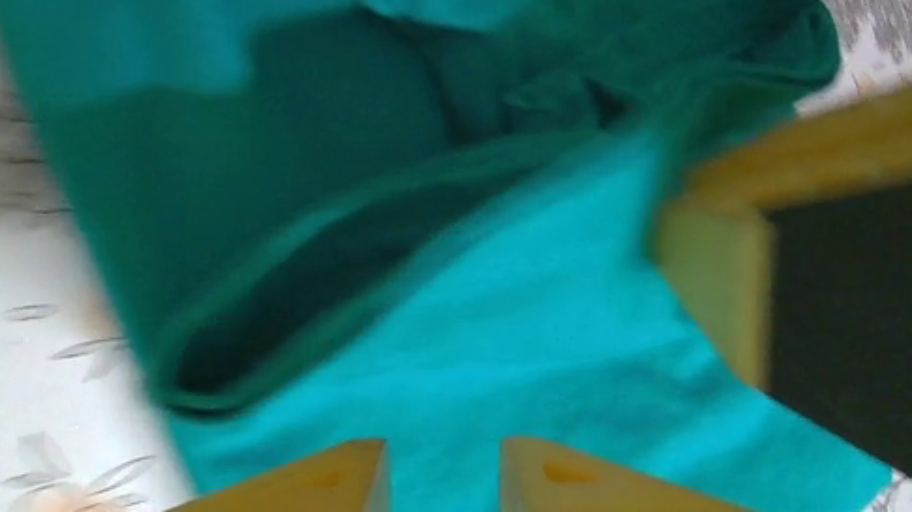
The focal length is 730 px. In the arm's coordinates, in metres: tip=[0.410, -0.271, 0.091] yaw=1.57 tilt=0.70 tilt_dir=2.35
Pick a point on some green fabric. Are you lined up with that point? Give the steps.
Green fabric: pixel (333, 4)
Where the gripper would land if lowered straight down: (306, 391)
Offset right in the image: about 0.010 m
Offset up in the image: about 0.077 m
Image right, in the arm's axes = (cos(yaw), sin(yaw)) = (cos(1.57), sin(1.57)) = (0.001, 1.000)
Image up, in the arm's axes = (-sin(yaw), cos(yaw)) = (-1.000, 0.001)
Move = offset right * image right + offset up * image up = 0.010 * (0.001, 1.000) + 0.077 * (-1.000, 0.001) = (-0.077, 0.010) m
New position = tip + move = (0.410, -0.271) + (-0.077, 0.010) = (0.333, -0.261) m
Distance to move = sqrt((-0.077)^2 + 0.010^2) = 0.078 m
Lined up (within 0.02 m)? 0.078 >= 0.02, so no
